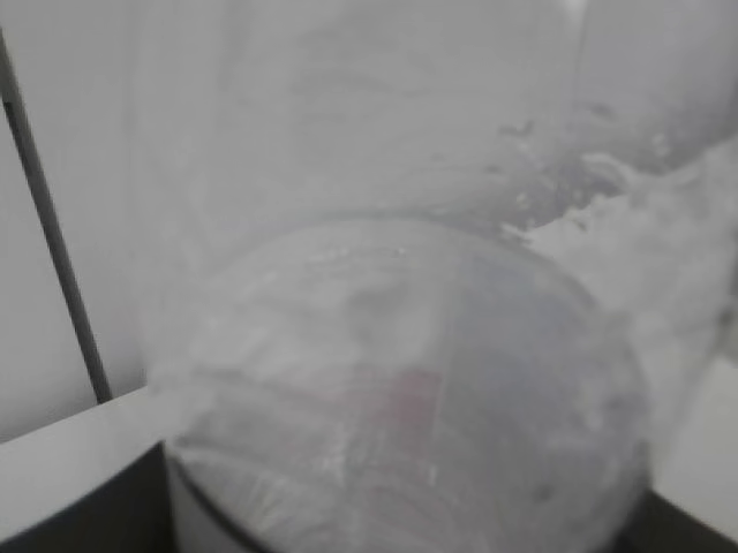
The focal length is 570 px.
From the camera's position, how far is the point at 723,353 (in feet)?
0.97

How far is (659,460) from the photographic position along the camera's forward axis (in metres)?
0.24

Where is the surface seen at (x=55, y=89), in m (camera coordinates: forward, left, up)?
(0.237, 0.130, 0.070)

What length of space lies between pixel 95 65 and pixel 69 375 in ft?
0.49

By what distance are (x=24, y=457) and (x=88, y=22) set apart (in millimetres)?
189

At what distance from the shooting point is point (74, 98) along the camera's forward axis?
0.797ft

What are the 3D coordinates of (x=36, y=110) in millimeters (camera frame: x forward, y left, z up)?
(235, 137, 61)

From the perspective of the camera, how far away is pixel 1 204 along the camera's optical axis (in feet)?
0.78

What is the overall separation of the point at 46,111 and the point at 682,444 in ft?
1.00

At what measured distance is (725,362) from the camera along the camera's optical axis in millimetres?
295

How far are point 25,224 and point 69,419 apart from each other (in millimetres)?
96

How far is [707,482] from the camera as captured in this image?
0.23m

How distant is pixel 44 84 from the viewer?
23.4 centimetres

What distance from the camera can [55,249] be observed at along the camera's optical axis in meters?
0.26
